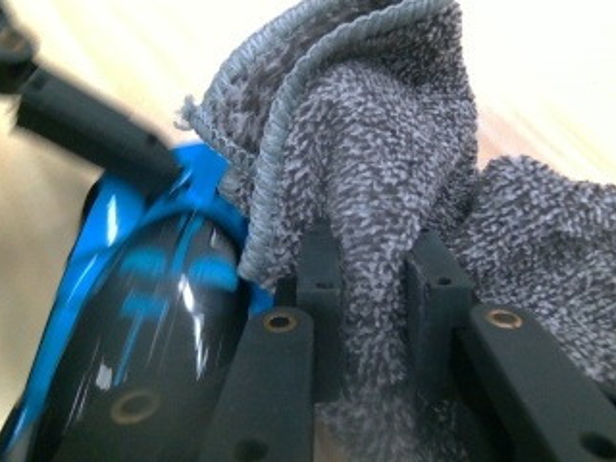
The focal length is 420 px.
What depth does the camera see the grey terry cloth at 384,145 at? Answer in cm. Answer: 8.0 centimetres
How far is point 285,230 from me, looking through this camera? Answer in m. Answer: 0.085 metres
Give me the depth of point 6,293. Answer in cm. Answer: 14.3 centimetres
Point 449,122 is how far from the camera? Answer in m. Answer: 0.091 metres
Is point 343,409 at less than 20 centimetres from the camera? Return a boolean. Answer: True
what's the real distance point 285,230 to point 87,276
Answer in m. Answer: 0.066 metres
